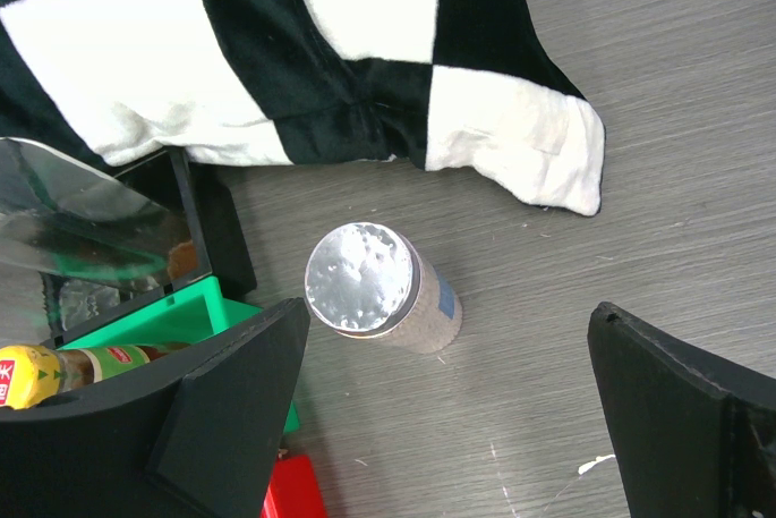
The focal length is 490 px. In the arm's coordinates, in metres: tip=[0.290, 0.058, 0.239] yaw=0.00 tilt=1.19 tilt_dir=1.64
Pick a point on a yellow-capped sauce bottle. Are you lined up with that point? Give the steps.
Yellow-capped sauce bottle: pixel (26, 373)
Going straight down, the gripper lands at: (506, 369)
Gap right in the image ≈ -0.189 m
Gap up in the image ≈ -0.014 m
Image right, in the arm's axes = (cos(yaw), sin(yaw)) = (cos(0.00), sin(0.00)) = (1.000, 0.000)
Image up, in the arm's axes = (-sin(yaw), cos(yaw)) = (0.000, 1.000)
Move = gap right × image right + gap up × image up = -0.189 × (1.000, 0.000) + (-0.014) × (0.000, 1.000) = (-0.189, -0.014) m
Target = tip + move = (0.290, 0.058) + (-0.189, -0.014) = (0.101, 0.044) m
Distance to move = √((-0.189)² + (-0.014)²) = 0.190 m
Lined up (within 0.02 m)? 0.190 ≥ 0.02, so no
